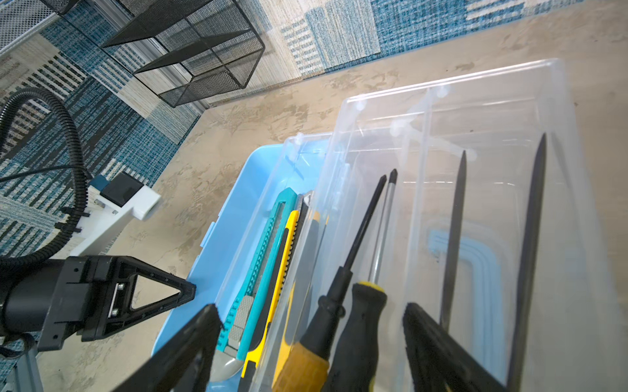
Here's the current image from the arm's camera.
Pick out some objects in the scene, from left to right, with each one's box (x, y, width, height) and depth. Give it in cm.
- blue plastic box: [153, 133, 178, 220]; 27.8 cm
- teal utility knife: [216, 188, 81, 173]; 21.0 cm
- yellow utility knife: [238, 210, 62, 182]; 18.4 cm

